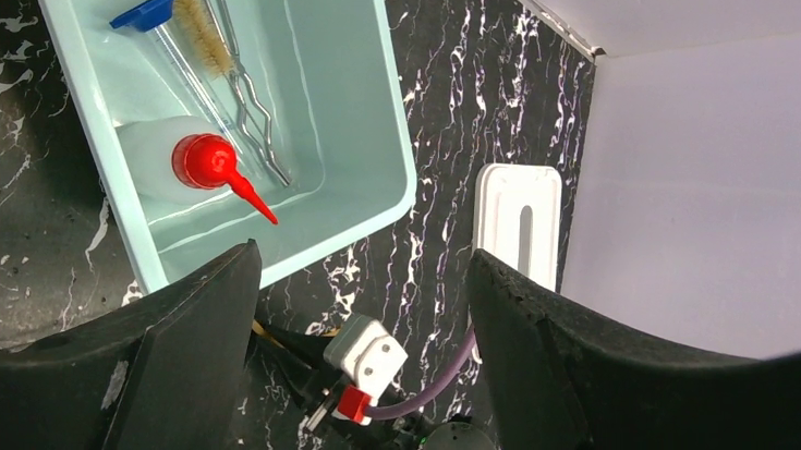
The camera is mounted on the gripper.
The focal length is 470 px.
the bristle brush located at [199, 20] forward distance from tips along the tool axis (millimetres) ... 270
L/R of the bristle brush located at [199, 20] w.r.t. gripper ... left
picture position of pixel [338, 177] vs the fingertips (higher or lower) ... higher
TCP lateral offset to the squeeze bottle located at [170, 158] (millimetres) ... 116 to the left
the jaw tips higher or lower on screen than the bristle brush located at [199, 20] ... lower
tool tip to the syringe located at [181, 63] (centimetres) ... 30.8
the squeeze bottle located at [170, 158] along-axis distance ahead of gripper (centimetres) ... 11.5
